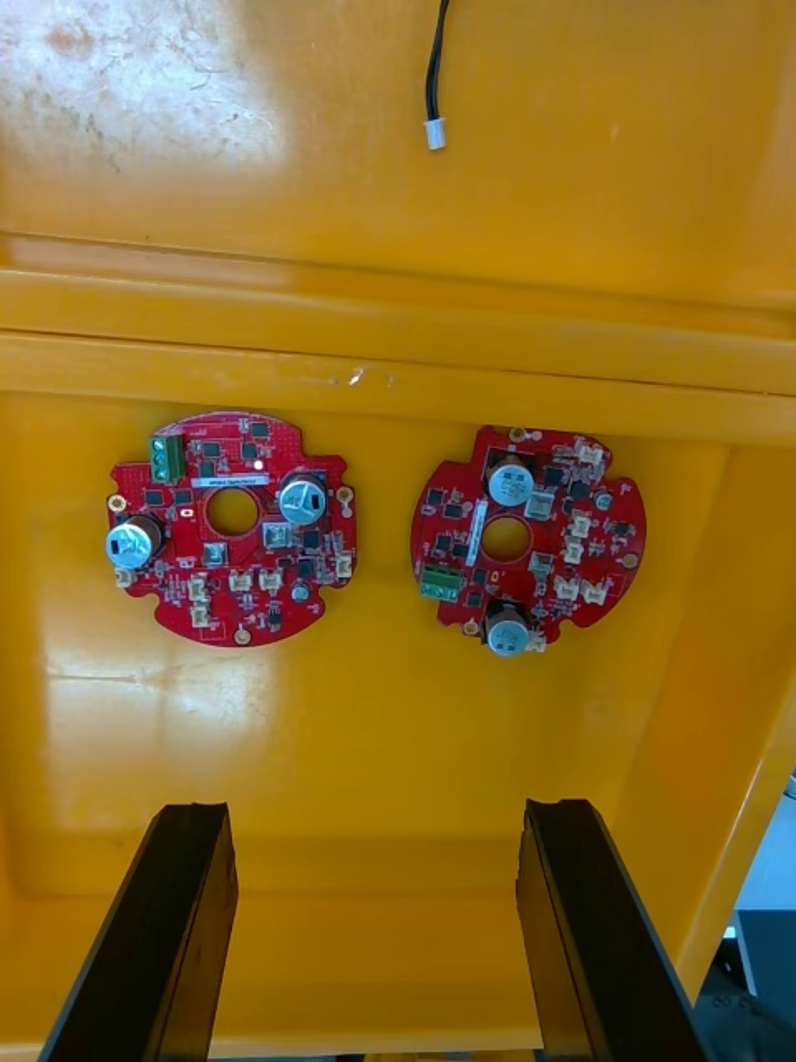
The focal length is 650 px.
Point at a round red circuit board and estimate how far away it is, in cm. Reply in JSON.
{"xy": [584, 540], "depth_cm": 25.2}
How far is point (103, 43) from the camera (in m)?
0.192
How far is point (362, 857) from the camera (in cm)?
33.0
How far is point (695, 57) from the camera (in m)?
0.205
